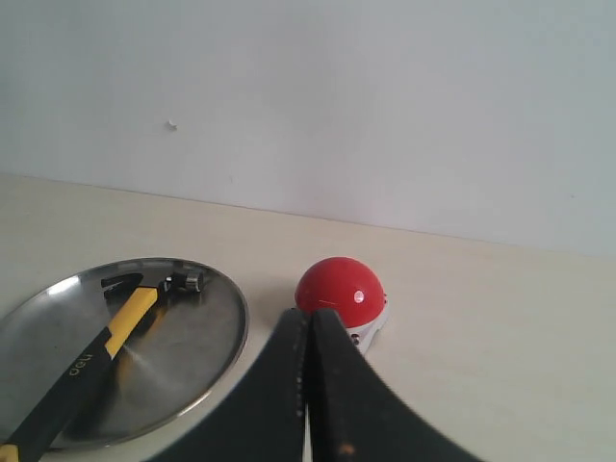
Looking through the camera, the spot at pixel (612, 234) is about 589 millimeters away.
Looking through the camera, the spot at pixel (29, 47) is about 712 millimeters away.
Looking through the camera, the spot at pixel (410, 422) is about 71 millimeters away.
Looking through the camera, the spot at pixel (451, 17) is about 518 millimeters away.
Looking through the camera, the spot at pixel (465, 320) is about 517 millimeters away.
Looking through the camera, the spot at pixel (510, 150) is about 574 millimeters away.
